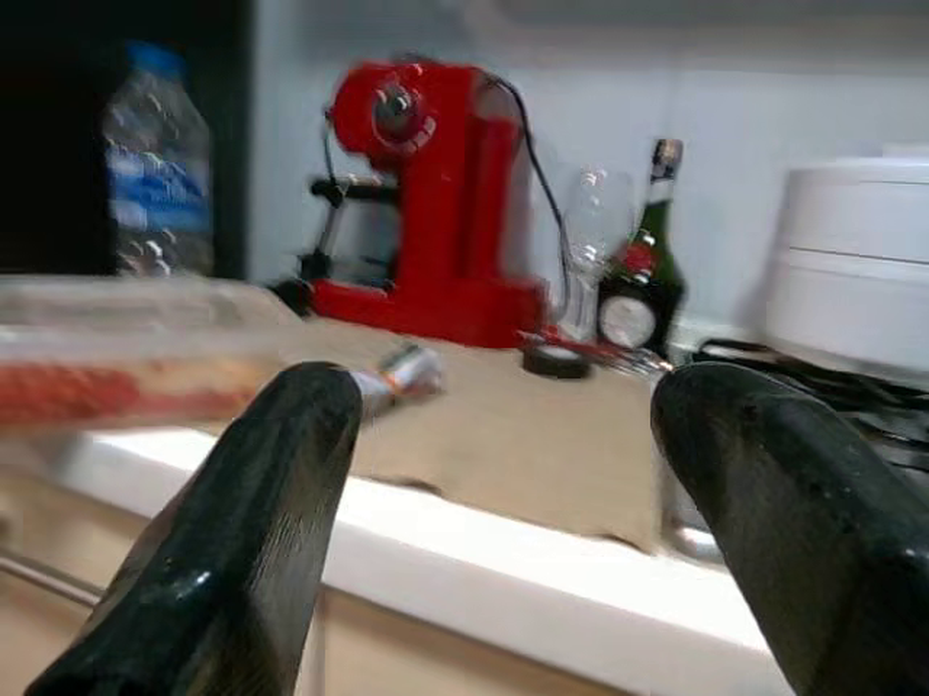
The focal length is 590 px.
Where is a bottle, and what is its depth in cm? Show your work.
Position in the image: (156, 134)
Edge pixels: (154, 46), (160, 274)
Apparent size = √((160 − 154)² + (274 − 46)²) = 228 px
Actual size ≈ 15.2 cm
Depth = focal length × actual size / apparent size = 590 × 15.2 / 228 = 39.3 cm
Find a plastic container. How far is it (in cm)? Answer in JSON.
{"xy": [97, 354], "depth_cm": 27.8}
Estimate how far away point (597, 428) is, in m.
0.40
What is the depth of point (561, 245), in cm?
66.4
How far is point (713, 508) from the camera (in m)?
0.09
